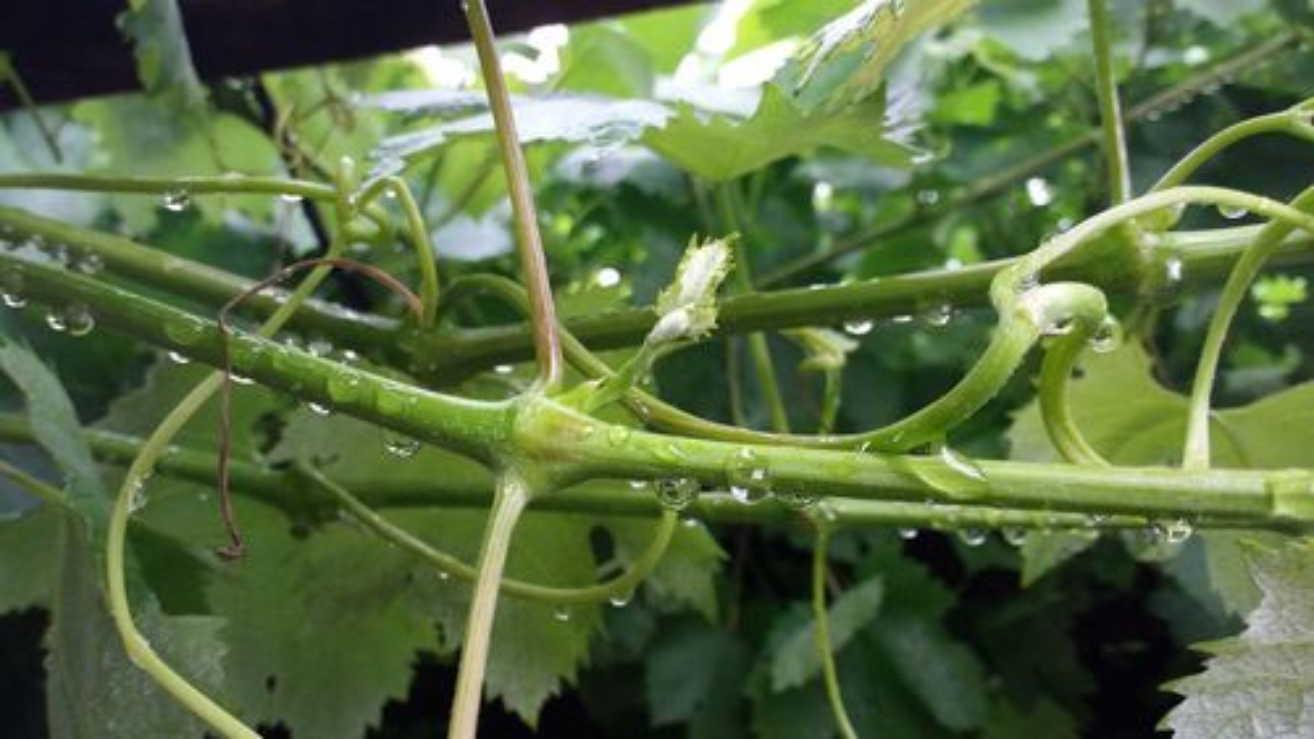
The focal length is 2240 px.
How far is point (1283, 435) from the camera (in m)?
0.386
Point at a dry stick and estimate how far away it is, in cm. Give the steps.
Location: (229, 374)
Edge pixels: (219, 553), (335, 259)
Size in pixels = sqrt((335 - 219)^2 + (553 - 259)^2) = 316 px
Real size: about 4.8 cm
Depth = focal length * real size / size in pixels = 2240 * 4.8 / 316 = 34.0 cm
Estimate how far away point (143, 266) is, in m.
0.400
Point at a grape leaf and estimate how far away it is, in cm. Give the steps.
Location: (771, 138)
Edge pixels: (645, 140), (907, 148)
Size in pixels = sqrt((907 - 645)^2 + (148 - 140)^2) = 262 px
Real size: about 4.8 cm
Depth = focal length * real size / size in pixels = 2240 * 4.8 / 262 = 41.0 cm
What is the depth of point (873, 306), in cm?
37.3
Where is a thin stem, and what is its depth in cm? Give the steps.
Location: (505, 585)
Edge pixels: (298, 472), (642, 579)
Size in pixels = sqrt((642 - 298)^2 + (579 - 472)^2) = 360 px
Real size: about 6.2 cm
Depth = focal length * real size / size in pixels = 2240 * 6.2 / 360 = 38.6 cm
